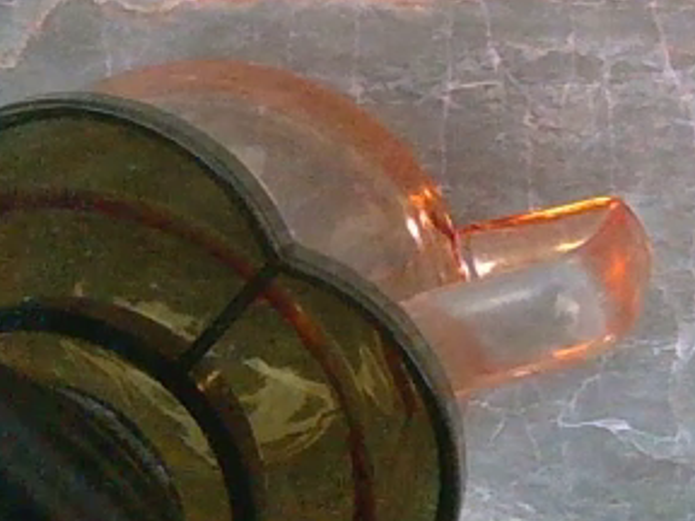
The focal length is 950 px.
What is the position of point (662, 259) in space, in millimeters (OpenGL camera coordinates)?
(65, 0, -191)

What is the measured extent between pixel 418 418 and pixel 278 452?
16 mm

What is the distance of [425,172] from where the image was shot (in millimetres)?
193

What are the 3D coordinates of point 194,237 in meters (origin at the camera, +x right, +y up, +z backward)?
(-0.017, 0.003, -0.105)

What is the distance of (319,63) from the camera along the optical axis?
190mm

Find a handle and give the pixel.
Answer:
(549, 290)

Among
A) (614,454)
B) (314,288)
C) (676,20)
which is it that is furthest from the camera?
(614,454)

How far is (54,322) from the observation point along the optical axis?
0.108 m

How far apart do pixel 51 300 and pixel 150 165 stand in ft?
0.062

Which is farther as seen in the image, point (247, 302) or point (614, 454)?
point (614, 454)

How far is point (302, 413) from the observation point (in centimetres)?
10.6

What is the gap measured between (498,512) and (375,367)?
0.114 metres

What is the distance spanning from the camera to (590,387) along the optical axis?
0.650 ft

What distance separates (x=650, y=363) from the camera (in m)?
0.196

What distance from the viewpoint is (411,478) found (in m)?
0.106

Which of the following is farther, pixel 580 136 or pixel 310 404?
pixel 580 136

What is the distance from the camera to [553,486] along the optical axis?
0.668ft

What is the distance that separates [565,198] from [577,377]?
0.124ft
